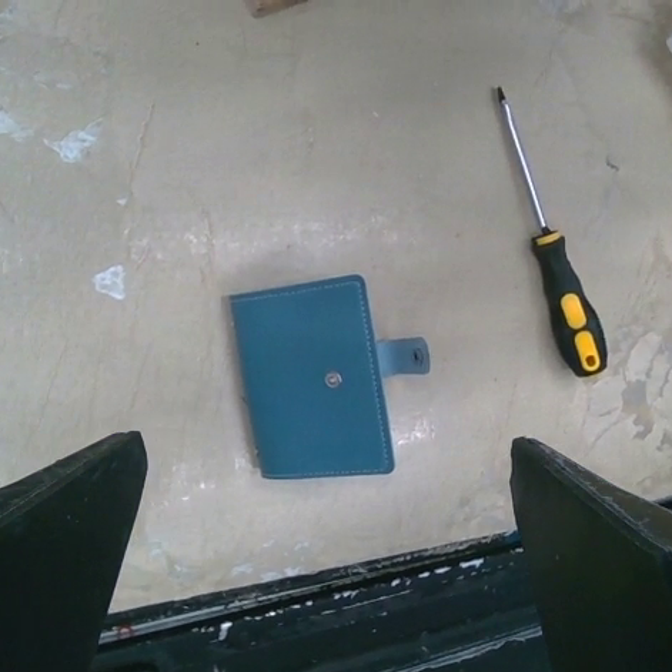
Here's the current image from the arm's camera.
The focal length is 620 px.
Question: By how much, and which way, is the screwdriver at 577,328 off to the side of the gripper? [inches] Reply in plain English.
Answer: Relative to the jaws, the side-to-side position of the screwdriver at 577,328 is 6.0 in right.

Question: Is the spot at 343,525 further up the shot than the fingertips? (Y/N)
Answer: N.

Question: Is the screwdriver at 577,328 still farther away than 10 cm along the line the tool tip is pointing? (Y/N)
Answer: Y

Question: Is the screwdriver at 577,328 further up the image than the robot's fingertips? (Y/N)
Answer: Y.

